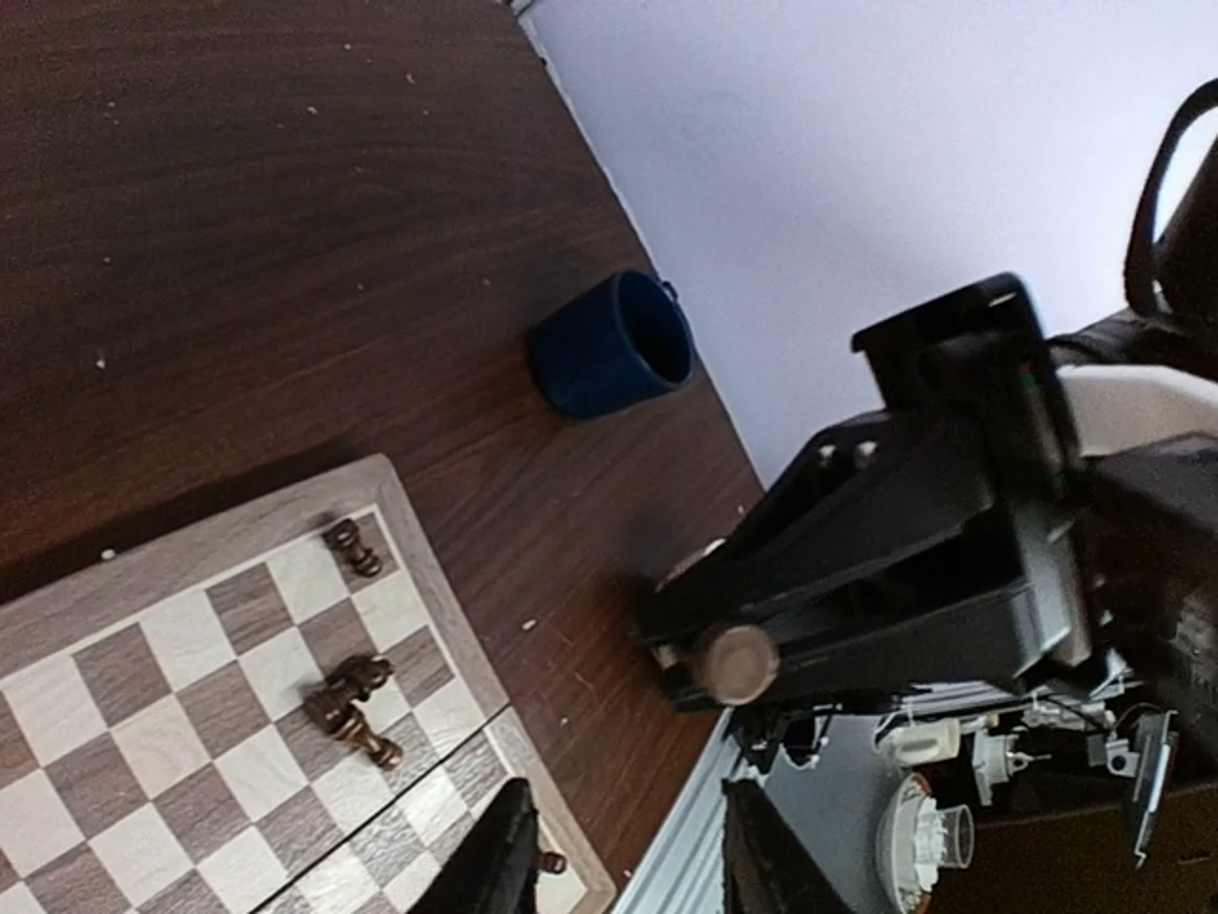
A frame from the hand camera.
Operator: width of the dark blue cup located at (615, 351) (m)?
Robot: 0.080 m
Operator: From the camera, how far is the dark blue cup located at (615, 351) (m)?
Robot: 0.396 m
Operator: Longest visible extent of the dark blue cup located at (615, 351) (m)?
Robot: 0.115 m
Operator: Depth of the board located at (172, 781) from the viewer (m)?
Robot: 0.177 m
